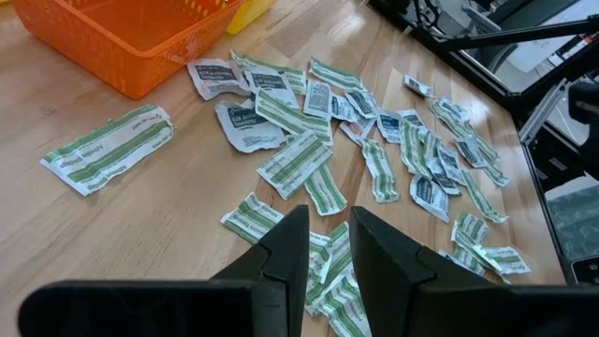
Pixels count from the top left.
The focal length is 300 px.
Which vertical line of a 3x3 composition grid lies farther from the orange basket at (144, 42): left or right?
Right

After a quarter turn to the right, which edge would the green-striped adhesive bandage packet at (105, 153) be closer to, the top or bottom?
Top

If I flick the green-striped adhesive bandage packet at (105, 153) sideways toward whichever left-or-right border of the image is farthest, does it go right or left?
Right

